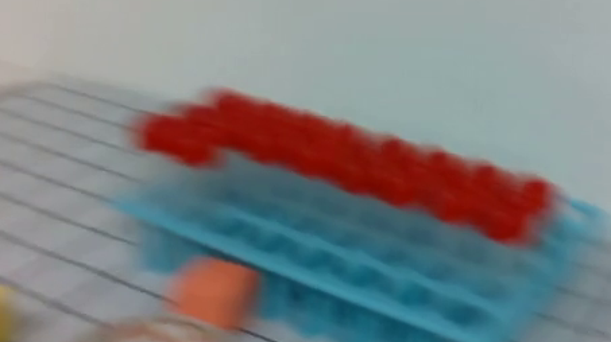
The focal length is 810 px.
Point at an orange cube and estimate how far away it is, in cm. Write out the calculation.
Pixel: (213, 290)
Endpoints: (176, 281), (253, 302)
Span in the image = √((253 - 176)² + (302 - 281)²) = 80 px
Actual span ≈ 4.3 cm
Distance from the camera = focal length × actual span / span in the image = 810 × 4.3 / 80 = 43.5 cm
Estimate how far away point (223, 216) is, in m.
0.464
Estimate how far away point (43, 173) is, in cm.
61.4
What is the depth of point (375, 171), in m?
0.414
